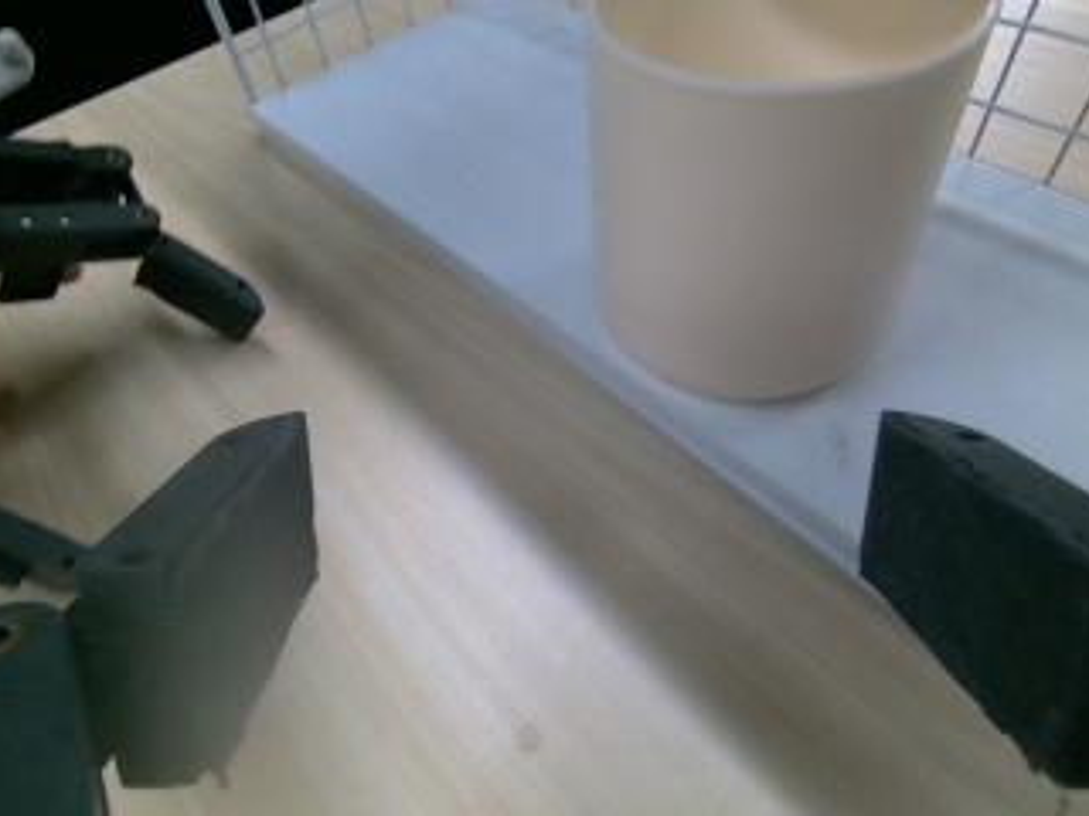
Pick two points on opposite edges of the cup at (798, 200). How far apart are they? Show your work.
True size ≈ 7.6 cm
Opposite edges: (593, 200), (930, 200)
Size in the image = 930 - 593 = 337 px
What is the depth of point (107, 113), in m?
0.388
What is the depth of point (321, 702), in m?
0.178
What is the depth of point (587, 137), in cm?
29.5
